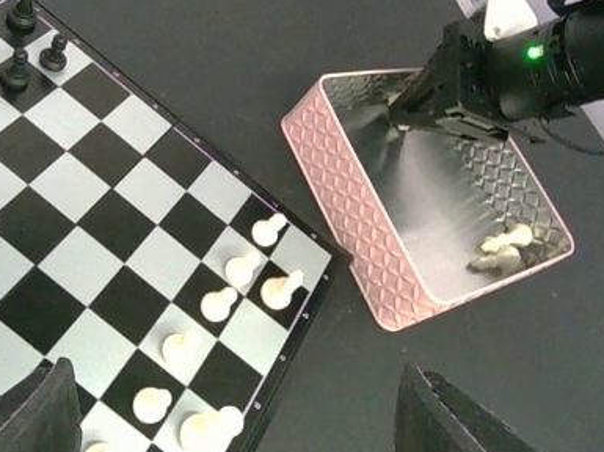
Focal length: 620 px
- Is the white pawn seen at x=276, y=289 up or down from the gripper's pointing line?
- The gripper should go down.
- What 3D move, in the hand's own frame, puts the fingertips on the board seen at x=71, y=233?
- You'd move 3.5 inches left, 3.3 inches down and 8.0 inches forward.
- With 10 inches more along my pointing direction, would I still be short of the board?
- no
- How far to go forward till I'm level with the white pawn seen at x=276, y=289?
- The white pawn seen at x=276, y=289 is 8.4 inches ahead.
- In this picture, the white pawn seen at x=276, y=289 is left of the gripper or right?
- Right, I think.
